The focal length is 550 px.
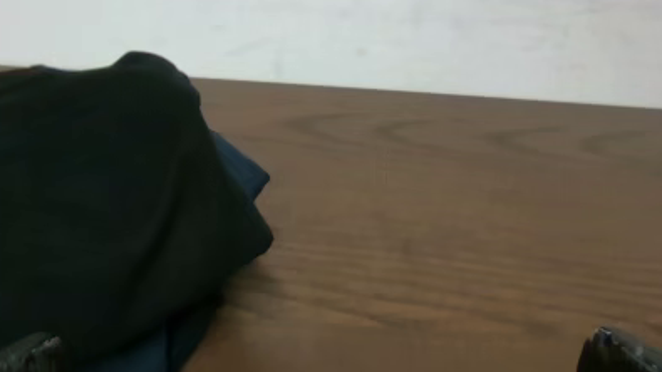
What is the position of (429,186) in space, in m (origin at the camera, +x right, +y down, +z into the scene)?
(0.081, 0.000, 0.450)

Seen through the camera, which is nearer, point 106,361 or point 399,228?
point 106,361

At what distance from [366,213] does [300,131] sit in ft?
0.44

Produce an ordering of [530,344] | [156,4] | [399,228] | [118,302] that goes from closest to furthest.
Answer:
[118,302], [530,344], [399,228], [156,4]

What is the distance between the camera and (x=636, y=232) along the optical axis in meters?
0.42

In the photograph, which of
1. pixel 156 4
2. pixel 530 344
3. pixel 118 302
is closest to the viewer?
pixel 118 302

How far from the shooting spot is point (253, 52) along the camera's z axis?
589 millimetres

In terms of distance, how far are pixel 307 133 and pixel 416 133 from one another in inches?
4.17

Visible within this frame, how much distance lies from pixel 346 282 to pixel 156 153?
0.16 m

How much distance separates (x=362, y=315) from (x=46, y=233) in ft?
0.60

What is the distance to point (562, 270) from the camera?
375mm

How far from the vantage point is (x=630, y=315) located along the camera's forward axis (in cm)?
34.3

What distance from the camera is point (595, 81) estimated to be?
605 mm

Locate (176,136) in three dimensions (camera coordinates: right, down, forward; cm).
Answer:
(-7.0, -2.3, 24.7)

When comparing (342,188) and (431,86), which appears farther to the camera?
(431,86)

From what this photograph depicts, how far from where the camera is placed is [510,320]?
33.3 cm

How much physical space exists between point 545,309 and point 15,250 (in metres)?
0.29

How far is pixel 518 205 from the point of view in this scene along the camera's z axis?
43.8 centimetres

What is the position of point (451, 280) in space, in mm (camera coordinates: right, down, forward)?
(79, 62, 359)

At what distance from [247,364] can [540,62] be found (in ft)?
1.53

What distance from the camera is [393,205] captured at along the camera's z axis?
0.43 m

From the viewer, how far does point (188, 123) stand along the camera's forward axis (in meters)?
0.25

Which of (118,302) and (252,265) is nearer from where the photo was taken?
(118,302)
